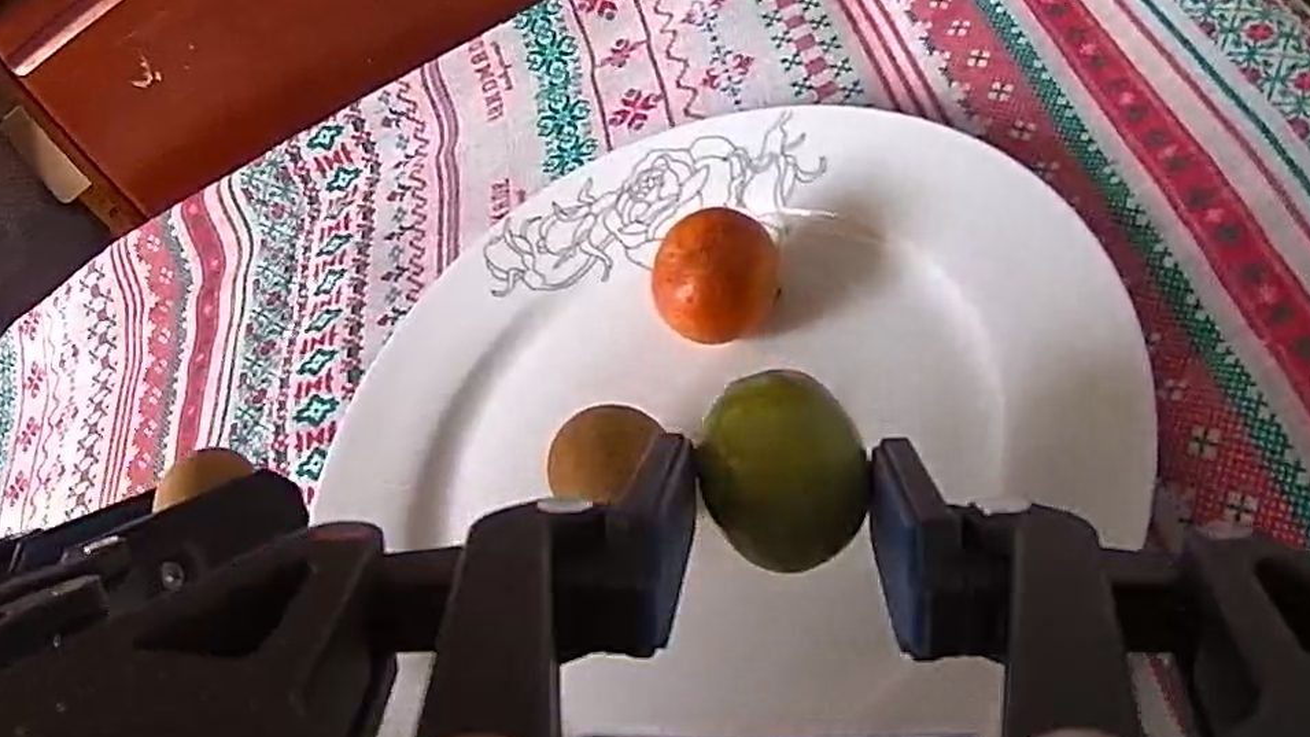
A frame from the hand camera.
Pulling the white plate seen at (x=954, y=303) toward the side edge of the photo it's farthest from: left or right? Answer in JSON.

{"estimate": "left"}

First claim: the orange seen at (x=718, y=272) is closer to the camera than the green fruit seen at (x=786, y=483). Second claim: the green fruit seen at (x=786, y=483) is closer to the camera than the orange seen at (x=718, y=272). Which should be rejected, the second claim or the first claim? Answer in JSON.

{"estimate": "the first claim"}

